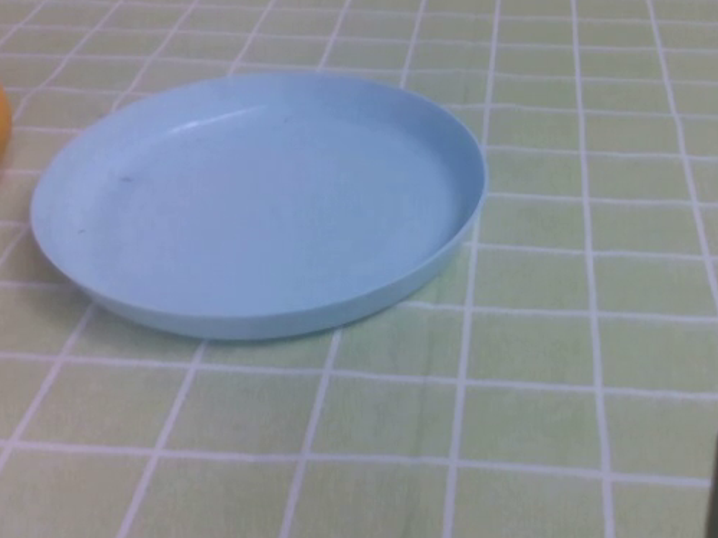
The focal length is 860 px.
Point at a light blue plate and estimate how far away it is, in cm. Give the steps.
Pixel: (255, 202)
Endpoints: (30, 214), (480, 199)
Apparent span = √((480 − 30)² + (214 − 199)²) = 450 px
Real span ≈ 17.8 cm
Distance = focal length × real span ÷ apparent span = 860 × 17.8 ÷ 450 = 34.0 cm
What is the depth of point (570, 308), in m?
0.334
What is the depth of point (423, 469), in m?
0.276
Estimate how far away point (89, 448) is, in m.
0.281
